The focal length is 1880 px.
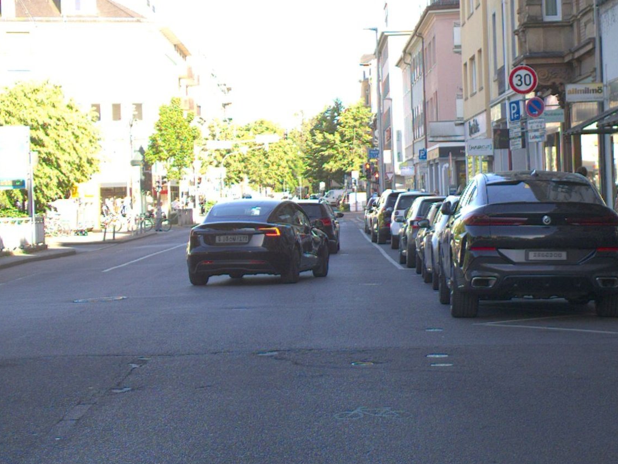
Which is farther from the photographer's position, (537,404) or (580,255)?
(580,255)

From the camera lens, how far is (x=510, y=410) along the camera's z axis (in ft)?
41.8

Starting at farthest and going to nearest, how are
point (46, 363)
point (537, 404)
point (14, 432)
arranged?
point (46, 363) → point (537, 404) → point (14, 432)

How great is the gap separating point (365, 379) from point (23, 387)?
2.73m

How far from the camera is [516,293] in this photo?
20705mm

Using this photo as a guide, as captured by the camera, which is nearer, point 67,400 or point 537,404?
point 537,404

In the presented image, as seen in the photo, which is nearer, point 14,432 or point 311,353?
point 14,432

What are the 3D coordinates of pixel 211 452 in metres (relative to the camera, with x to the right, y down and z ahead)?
(-0.57, 1.27, 10.97)

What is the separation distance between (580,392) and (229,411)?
2.68m

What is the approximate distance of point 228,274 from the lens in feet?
102

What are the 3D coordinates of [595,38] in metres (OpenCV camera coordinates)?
(6.66, -4.46, 43.51)

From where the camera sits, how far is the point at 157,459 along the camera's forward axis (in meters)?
10.7

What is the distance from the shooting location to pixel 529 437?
37.0 ft

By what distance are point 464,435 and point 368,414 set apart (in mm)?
1327

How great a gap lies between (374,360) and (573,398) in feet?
11.6

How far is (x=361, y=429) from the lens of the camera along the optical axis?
1176 cm

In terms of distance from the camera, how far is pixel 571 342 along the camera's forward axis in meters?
18.3

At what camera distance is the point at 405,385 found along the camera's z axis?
14.4 metres

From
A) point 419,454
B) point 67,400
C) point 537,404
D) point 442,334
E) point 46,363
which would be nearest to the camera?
point 419,454

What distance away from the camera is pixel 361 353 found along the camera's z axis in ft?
57.1

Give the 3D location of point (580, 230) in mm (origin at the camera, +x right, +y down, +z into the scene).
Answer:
(2981, -13, 20558)

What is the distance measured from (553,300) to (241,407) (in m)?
8.62

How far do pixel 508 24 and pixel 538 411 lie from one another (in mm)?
55136
